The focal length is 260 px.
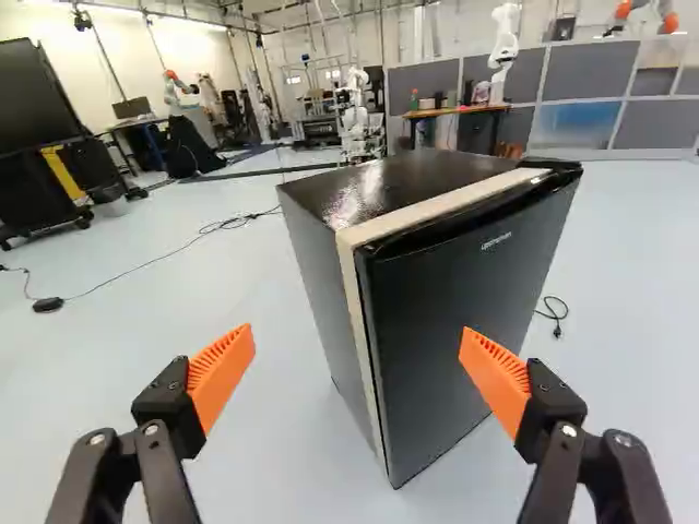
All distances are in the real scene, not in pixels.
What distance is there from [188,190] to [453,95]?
13.909ft

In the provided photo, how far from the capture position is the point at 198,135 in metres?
4.880

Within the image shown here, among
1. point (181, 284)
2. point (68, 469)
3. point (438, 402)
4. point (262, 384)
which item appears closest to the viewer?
point (68, 469)

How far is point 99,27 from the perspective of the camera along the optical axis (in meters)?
4.337

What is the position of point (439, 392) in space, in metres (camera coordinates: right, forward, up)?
(0.180, 0.587, -0.270)

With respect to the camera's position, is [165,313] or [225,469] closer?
[225,469]

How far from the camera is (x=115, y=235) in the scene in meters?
2.939

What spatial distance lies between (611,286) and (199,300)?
239.3 centimetres

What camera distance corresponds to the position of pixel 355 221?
39.7 centimetres

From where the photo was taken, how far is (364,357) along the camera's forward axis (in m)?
0.483

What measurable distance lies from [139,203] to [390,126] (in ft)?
13.158

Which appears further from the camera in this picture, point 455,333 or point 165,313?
point 165,313

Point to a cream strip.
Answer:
(358,306)

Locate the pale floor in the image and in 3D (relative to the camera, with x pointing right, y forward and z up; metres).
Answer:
(273, 459), at (-0.282, 0.849, -0.611)

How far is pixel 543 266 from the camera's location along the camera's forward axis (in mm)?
568

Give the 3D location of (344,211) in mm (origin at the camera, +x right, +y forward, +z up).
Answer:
(-25, 436, 103)

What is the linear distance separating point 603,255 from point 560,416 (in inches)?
81.13

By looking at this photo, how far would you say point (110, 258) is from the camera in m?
2.415

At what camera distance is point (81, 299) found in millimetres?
1867
